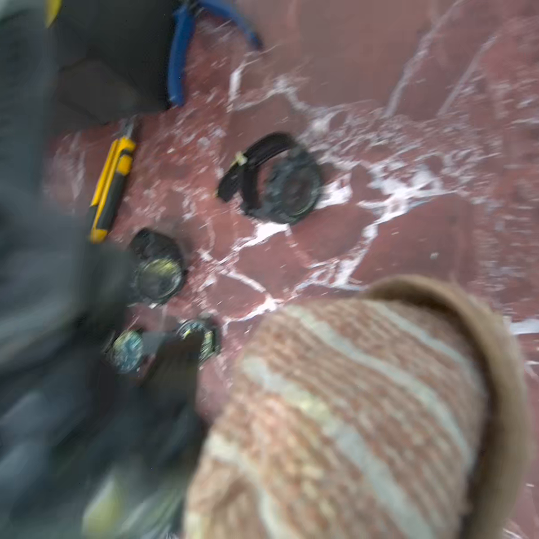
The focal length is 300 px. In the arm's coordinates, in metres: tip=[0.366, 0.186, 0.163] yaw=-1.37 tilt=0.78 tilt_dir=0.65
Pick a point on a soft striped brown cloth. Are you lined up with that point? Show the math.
Soft striped brown cloth: at (302, 450)
Going straight down, the gripper lands at: (372, 381)
Error right in the picture ≈ 0.016 m, after correcting for the viewing angle (in raw pixels, the point is left of the landing spot)
Error up in the picture ≈ 0.009 m, after correcting for the viewing angle (in raw pixels, the point is below the landing spot)
Picture right, in the arm's axes = (cos(yaw), sin(yaw)) = (cos(-1.37), sin(-1.37)) = (0.199, -0.980)
Picture up, in the arm's axes = (-sin(yaw), cos(yaw)) = (0.980, 0.199)
Move = error right · picture right + error up · picture up = 0.016 · (0.199, -0.980) + 0.009 · (0.980, 0.199) = (0.012, -0.014) m
Goal = tip + move = (0.366, 0.186) + (0.012, -0.014) = (0.378, 0.172) m
Length of the move = √(0.012² + (-0.014)²) = 0.018 m
Lined up (within 0.02 m)? 0.018 < 0.02, so yes
